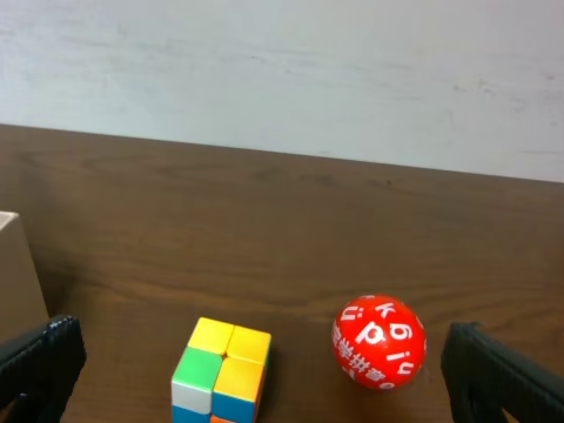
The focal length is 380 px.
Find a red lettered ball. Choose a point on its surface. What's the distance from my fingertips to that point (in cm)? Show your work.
Where the fingertips would meet: at (256, 349), depth ≈ 9.5 cm
Red lettered ball: at (380, 342), depth ≈ 24.1 cm
Ahead = object depth − fingertip depth = 24.1 − 9.5 = 14.6 cm
Right of the fingertips ≈ 7.8 cm
Down from the fingertips ≈ 4.9 cm
Distance = √(ahead² + right² + down²) = √(14.6² + 7.8² + 4.9²) = 17.3 cm
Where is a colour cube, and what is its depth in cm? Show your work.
Location: (220, 371)
Edge pixels: (176, 367), (262, 384)
Size in pixels = √((262 − 176)² + (384 − 367)²) = 88 px
True size ≈ 4.9 cm
Depth = focal length × true size / size in pixels = 380 × 4.9 / 88 = 21.2 cm
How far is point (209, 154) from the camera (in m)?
0.583
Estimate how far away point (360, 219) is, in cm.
46.8
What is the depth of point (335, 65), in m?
0.543
